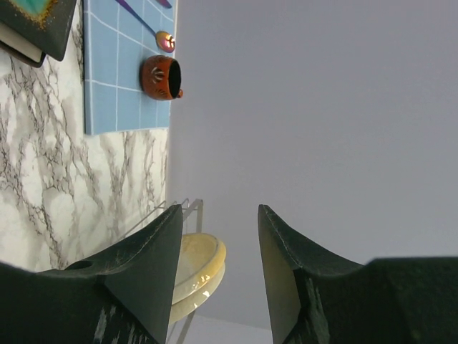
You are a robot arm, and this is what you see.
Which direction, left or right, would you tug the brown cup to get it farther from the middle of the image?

Left

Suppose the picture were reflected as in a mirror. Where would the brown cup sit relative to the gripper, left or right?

Right

